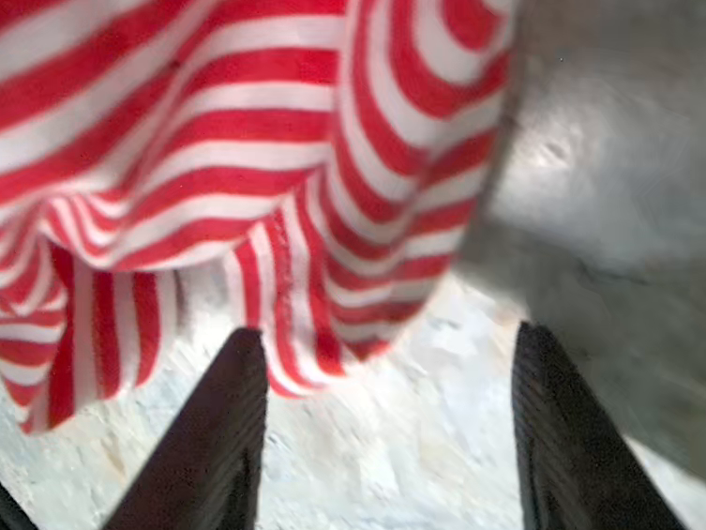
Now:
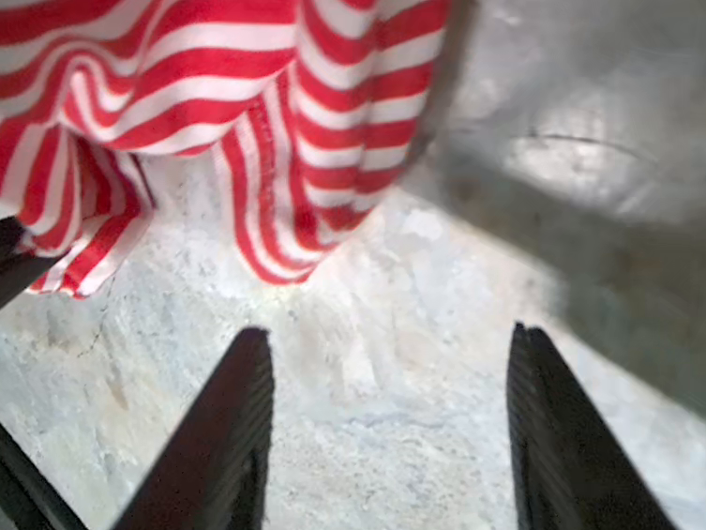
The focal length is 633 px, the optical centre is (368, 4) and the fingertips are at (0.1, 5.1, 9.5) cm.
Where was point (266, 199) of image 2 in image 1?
[282, 311]
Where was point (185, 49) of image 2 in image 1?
[191, 168]
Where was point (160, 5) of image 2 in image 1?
[162, 127]
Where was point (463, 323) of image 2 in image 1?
[496, 444]
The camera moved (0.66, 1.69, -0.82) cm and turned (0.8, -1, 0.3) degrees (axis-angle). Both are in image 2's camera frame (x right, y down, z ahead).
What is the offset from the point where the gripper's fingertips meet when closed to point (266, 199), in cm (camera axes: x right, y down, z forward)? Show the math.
Match in image 1: (282, 311)
Lens distortion: small
With the camera's turn undone = (282, 311) rotated by (-0.8, 1, -0.3) degrees = (294, 322)
Parallax in y = 322 - 199 = 123 px
Pixels from centre = 322 - 4 = 318 px
Depth = (focal length * move down - pixels from centre * move ahead) / parallax = (633 * 1.69 - 318 * (-0.82)) / 123 = (1069.77 - (-260.76)) / 123 = 1330.53 / 123 = 10.8 cm
Right of the camera ≈ -1.7 cm
Down from the camera ≈ 3.1 cm
Offset = (right, down, depth) - fingertips = (-1.7, 3.1, 10.8) - (0.1, 5.1, 9.5) = (-1.8, -2.0, 1.3) cm
Would the fingertips close on that exact spot? no
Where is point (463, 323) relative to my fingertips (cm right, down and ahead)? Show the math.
Match in image 1: (496, 444)
Lens distortion: small
With the camera's turn undone = (496, 444) rotated by (-0.8, 1, -0.3) degrees = (511, 458)
Parallax in y = 458 - 323 = 135 px
Pixels from centre = 458 - 4 = 454 px
Depth = (focal length * move down - pixels from centre * move ahead) / parallax = (633 * 1.69 - 454 * (-0.82)) / 135 = (1069.77 - (-372.28)) / 135 = 1442.05 / 135 = 10.7 cm
Right of the camera ≈ 1.6 cm
Down from the camera ≈ 5.0 cm
Offset = (right, down, depth) - fingertips = (1.6, 5.0, 10.7) - (0.1, 5.1, 9.5) = (1.5, -0.1, 1.2) cm
Would the fingertips close on that exact spot? maybe
